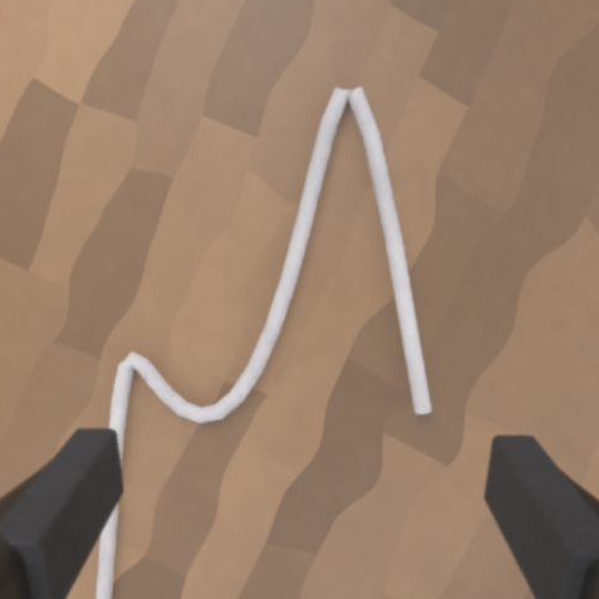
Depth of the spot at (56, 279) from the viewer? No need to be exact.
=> 0.17 m
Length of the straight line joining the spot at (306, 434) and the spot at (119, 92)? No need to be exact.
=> 0.13 m
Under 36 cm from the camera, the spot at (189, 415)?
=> yes
